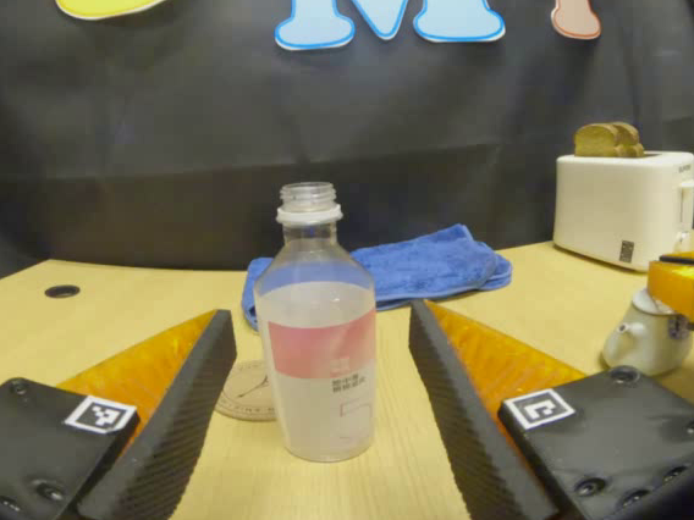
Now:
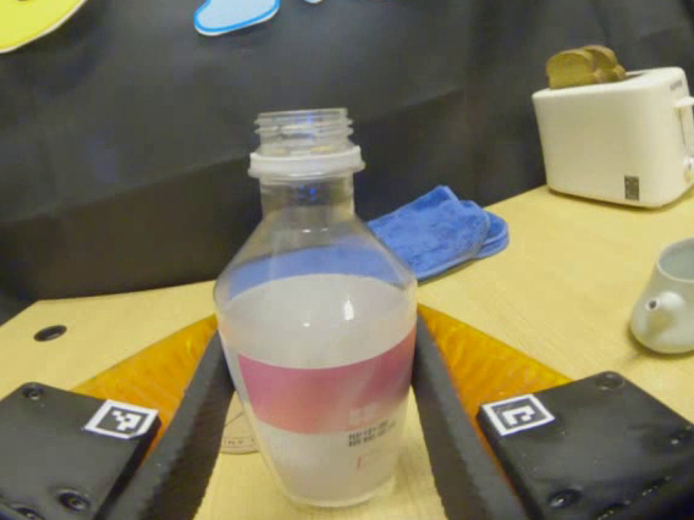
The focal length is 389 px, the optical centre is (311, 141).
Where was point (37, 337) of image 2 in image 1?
[47, 293]
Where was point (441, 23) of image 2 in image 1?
[491, 79]
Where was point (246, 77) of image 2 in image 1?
[311, 94]
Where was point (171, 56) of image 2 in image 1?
[247, 60]
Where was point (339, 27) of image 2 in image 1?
[401, 65]
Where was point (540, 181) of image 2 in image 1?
[548, 234]
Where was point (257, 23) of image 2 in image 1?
[331, 47]
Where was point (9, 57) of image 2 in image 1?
[90, 25]
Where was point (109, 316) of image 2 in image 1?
[126, 286]
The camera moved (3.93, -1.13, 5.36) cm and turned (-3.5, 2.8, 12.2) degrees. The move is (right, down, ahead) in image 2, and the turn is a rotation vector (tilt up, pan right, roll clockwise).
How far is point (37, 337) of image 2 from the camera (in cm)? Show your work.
In image 1: (47, 293)
Lens distortion: too large to triangulate
Depth by eye ≈ 39.6 cm
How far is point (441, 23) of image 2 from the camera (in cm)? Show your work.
In image 1: (491, 79)
Lens distortion: too large to triangulate
Depth by eye ≈ 52.9 cm
